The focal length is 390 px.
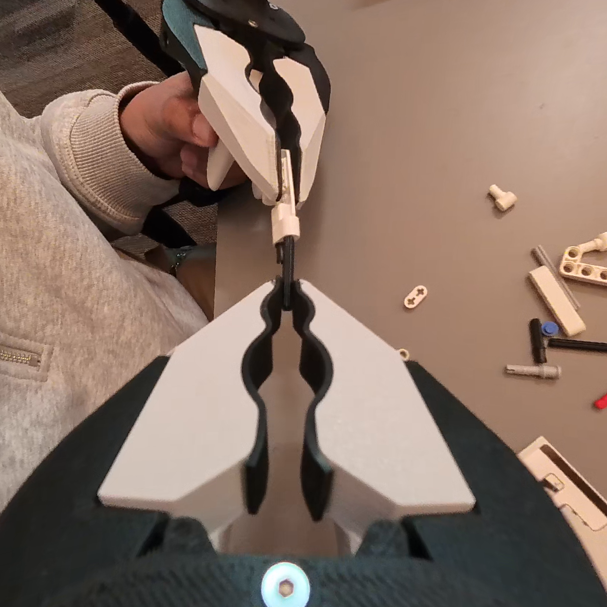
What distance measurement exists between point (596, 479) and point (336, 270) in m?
0.178

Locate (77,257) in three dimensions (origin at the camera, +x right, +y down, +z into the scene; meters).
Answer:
(-0.145, -0.029, 0.246)

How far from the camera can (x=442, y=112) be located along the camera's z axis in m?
0.256

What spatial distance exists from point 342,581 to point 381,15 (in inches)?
13.09

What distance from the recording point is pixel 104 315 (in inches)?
10.14

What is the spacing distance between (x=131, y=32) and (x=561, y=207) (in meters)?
0.569

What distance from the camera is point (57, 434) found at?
0.724 ft

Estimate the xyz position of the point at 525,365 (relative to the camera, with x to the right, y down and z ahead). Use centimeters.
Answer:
(12.0, 3.4, 21.9)

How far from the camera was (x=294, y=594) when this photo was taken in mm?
51

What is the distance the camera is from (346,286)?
260 millimetres

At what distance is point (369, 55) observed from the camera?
0.918 ft

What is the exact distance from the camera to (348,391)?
0.085 metres

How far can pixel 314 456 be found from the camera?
72mm

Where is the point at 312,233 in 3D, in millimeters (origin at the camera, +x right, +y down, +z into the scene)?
(5, -48, 274)

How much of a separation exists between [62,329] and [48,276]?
0.033 metres

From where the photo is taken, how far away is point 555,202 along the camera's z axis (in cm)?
22.7
